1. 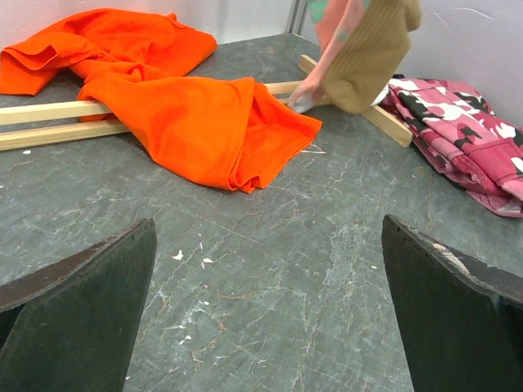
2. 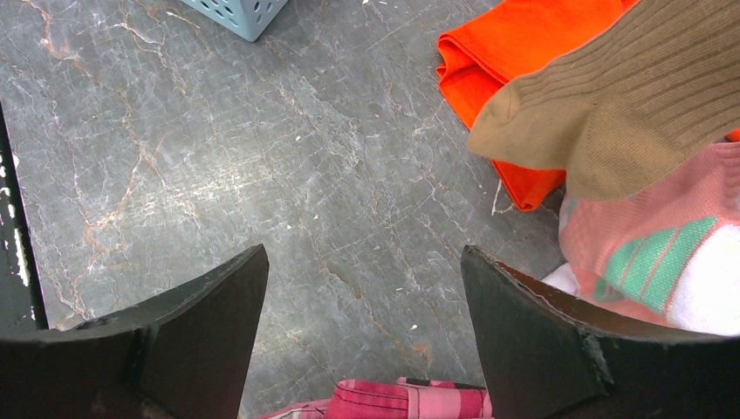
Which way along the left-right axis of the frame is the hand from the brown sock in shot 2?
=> left
